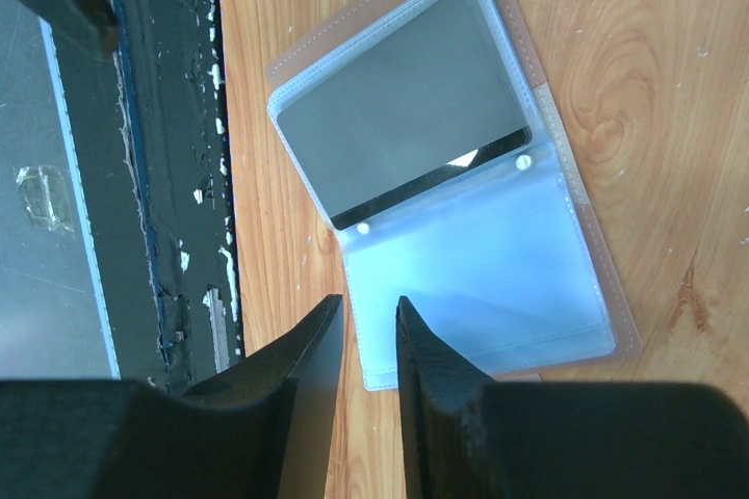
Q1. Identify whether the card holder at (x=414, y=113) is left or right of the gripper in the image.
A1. right

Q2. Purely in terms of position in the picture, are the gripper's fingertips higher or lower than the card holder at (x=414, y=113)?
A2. lower

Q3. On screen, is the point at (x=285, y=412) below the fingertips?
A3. yes

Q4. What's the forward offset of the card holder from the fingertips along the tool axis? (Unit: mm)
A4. approximately 57 mm

